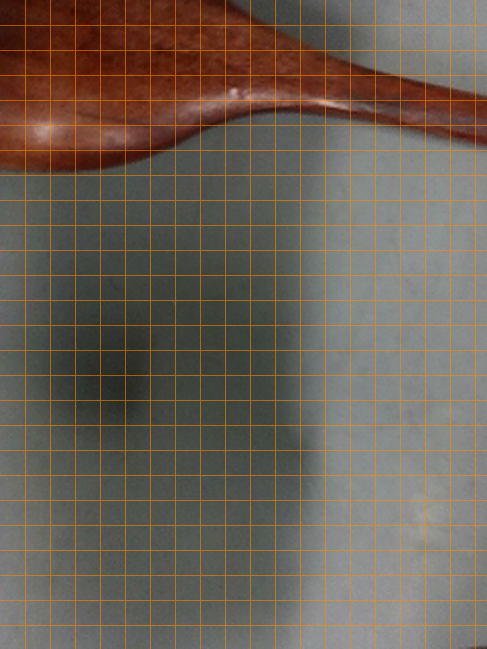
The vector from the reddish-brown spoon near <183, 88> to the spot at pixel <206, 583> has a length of 84 millimetres.
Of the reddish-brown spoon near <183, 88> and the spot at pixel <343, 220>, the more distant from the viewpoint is the spot at pixel <343, 220>.
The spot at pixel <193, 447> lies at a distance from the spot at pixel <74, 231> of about 43 millimetres.
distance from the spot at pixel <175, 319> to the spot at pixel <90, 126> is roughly 35 millimetres
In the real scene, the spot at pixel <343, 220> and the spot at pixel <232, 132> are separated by 26 millimetres, point to point.
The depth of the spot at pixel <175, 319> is 109 millimetres.
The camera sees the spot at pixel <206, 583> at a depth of 112 millimetres.
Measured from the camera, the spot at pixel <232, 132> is 110 millimetres away.
